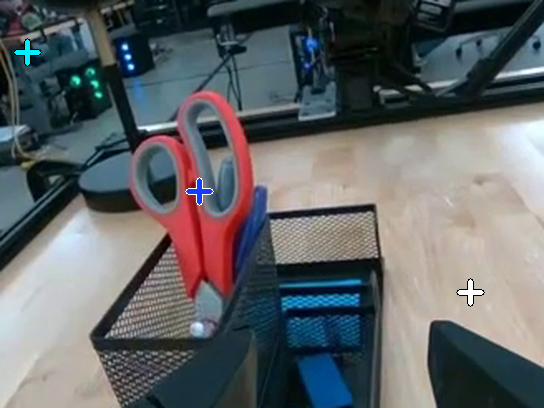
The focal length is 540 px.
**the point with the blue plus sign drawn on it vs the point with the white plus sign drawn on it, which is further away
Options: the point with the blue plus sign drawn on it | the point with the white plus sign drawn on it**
the point with the white plus sign drawn on it

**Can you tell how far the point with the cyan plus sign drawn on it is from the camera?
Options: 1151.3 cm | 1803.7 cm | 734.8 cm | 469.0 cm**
469.0 cm

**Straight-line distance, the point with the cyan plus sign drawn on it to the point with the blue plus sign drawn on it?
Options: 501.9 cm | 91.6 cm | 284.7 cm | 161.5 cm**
501.9 cm

